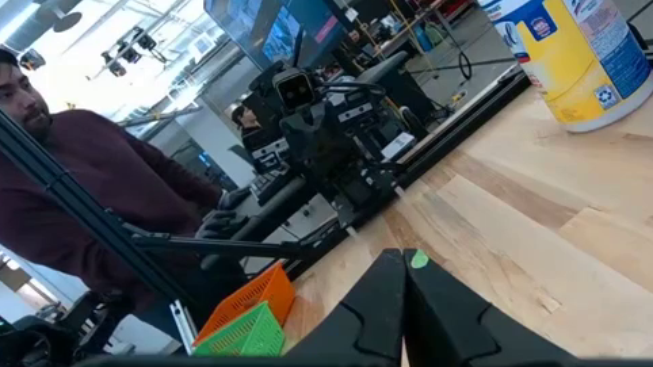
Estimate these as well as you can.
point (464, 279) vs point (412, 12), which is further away Point (412, 12)
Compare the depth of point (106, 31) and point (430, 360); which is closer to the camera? Point (430, 360)
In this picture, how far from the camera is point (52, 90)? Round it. 4.5 meters
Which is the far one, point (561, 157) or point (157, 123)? Point (157, 123)
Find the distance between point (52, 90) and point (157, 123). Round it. 1.0 meters
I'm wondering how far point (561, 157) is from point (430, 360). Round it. 0.5 meters
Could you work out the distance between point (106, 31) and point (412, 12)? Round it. 3.3 meters
